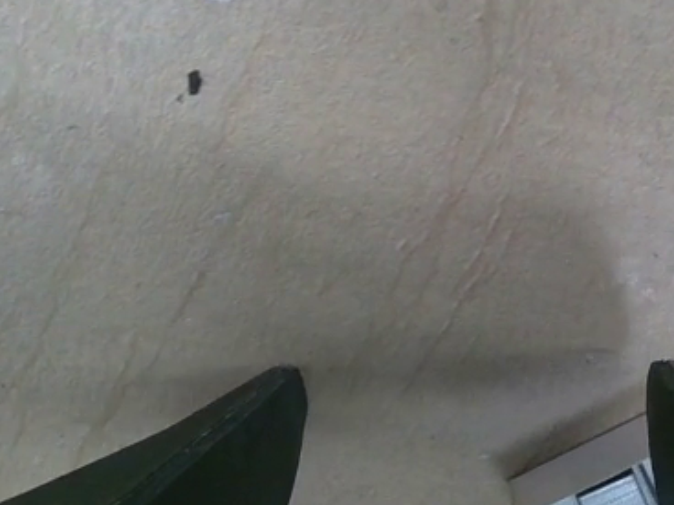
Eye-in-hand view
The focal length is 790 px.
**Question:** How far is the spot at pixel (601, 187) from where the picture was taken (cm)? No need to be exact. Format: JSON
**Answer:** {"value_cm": 14}

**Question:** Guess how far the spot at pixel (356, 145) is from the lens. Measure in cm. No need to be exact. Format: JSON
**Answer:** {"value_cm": 14}

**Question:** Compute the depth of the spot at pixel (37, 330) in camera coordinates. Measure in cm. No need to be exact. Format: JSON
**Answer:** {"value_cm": 15}

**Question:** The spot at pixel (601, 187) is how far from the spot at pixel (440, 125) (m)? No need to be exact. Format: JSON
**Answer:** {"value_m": 0.03}

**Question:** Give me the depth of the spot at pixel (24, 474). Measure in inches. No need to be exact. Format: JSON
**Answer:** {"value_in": 7}

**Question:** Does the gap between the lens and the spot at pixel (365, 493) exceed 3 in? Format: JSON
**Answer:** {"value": true}

